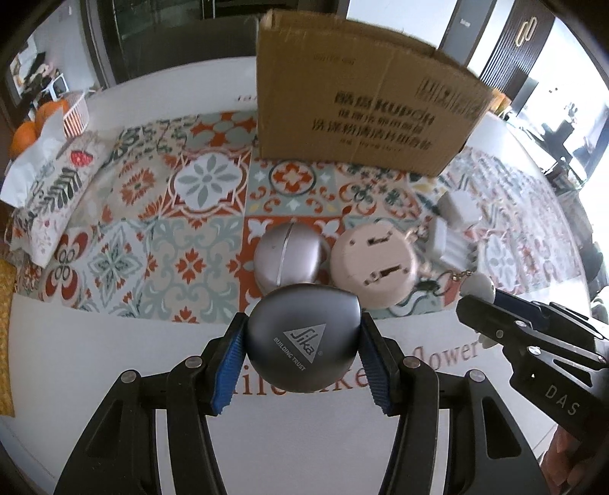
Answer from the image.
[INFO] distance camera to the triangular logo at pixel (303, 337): 98 mm
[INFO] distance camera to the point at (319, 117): 188 mm
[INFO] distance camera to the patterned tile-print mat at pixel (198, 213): 209 mm
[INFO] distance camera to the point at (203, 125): 265 mm
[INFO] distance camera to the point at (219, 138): 255 mm
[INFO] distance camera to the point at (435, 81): 136 mm
